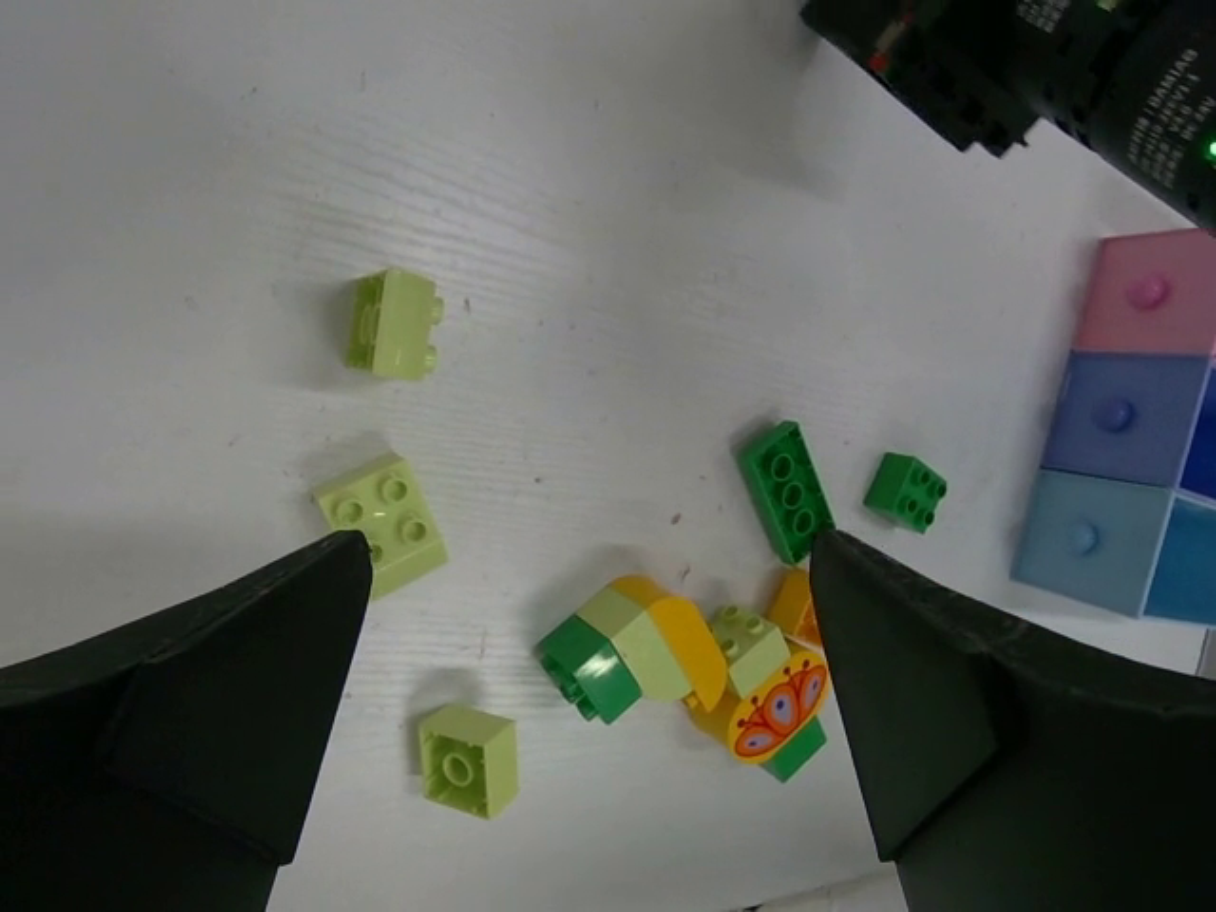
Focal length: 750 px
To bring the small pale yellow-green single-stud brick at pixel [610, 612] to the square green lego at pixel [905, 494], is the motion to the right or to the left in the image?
right
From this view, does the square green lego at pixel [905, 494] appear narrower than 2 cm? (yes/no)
no
